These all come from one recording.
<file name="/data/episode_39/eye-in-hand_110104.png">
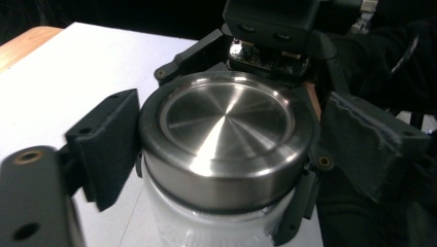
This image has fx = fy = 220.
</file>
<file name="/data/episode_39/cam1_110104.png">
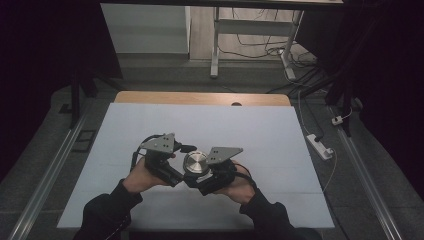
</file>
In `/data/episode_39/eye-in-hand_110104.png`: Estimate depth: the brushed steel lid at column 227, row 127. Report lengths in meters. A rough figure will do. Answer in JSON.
{"answer_m": 0.09}
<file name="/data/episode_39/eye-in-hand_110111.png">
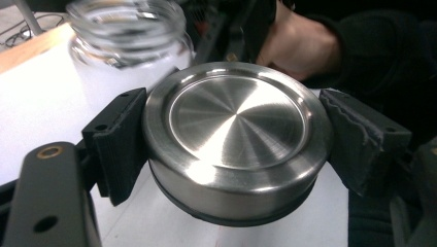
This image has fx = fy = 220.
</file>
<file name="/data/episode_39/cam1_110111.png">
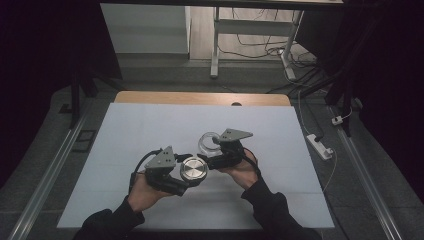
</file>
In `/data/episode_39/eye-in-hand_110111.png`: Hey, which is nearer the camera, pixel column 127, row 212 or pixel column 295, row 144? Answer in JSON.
{"answer": "pixel column 295, row 144"}
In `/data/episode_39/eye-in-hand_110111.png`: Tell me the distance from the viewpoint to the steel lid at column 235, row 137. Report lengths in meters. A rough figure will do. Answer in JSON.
{"answer_m": 0.09}
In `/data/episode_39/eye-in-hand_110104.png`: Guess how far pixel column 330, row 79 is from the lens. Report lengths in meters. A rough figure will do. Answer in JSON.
{"answer_m": 0.13}
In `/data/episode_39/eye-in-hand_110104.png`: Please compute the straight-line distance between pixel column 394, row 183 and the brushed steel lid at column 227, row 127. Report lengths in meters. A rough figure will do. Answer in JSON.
{"answer_m": 0.06}
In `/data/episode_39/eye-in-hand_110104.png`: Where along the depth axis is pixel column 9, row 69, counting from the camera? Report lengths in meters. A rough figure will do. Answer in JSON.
{"answer_m": 0.38}
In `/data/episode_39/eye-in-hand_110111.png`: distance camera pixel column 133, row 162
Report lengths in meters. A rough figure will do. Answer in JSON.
{"answer_m": 0.09}
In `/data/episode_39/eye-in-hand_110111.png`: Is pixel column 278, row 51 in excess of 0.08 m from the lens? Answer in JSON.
{"answer": true}
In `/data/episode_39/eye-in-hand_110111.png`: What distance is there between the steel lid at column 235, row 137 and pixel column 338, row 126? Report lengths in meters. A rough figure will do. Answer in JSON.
{"answer_m": 0.04}
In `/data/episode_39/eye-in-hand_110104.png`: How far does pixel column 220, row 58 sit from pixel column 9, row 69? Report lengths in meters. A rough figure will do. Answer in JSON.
{"answer_m": 0.43}
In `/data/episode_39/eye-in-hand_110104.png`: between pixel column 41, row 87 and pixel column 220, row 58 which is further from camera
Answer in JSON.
{"answer": "pixel column 41, row 87"}
